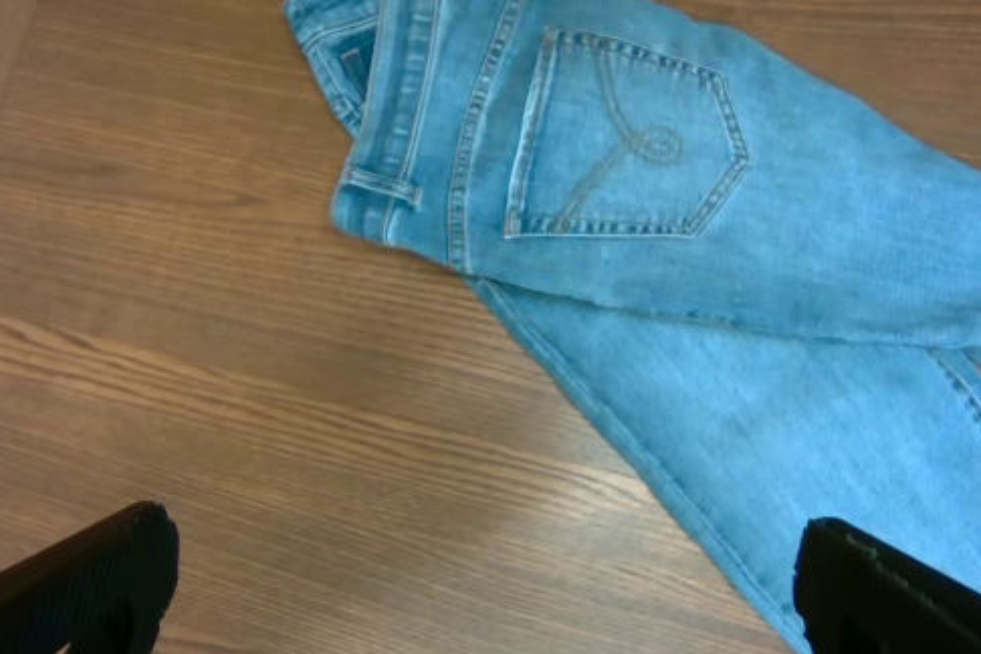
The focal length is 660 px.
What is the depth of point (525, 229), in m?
0.42
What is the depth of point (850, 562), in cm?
8.2
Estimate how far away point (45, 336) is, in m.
0.45
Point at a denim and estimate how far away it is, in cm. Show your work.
Location: (759, 271)
Edges: (635, 468), (842, 92)
Size in pixels = √((842 − 635)² + (468 − 92)²) = 429 px
Physical size ≈ 28.2 cm
Distance from the camera = focal length × physical size ÷ size in pixels = 660 × 28.2 ÷ 429 = 43.4 cm
